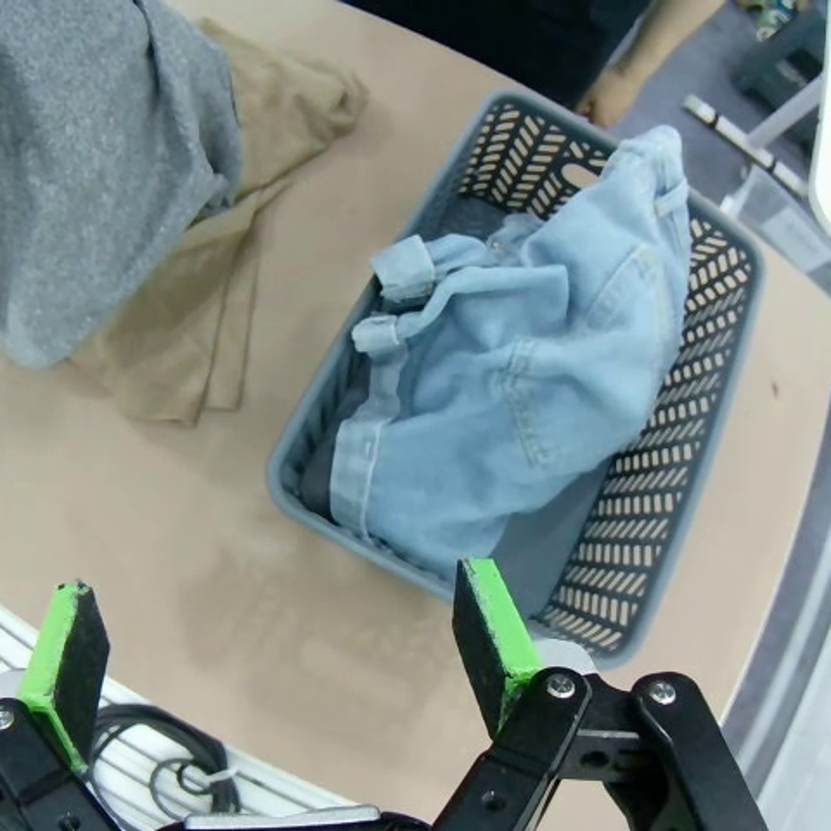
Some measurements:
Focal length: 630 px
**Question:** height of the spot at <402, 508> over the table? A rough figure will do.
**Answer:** approx. 0.08 metres

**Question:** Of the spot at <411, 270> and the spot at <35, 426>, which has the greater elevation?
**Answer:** the spot at <411, 270>

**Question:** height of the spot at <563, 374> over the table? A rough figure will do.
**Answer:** approx. 0.14 metres

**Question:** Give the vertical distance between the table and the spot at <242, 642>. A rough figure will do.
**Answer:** approx. 0.00 metres

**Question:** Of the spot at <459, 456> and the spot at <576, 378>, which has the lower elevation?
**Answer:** the spot at <459, 456>

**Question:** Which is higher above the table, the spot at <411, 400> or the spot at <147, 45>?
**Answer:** the spot at <147, 45>

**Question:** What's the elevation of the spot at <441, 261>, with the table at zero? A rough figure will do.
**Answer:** approx. 0.15 metres

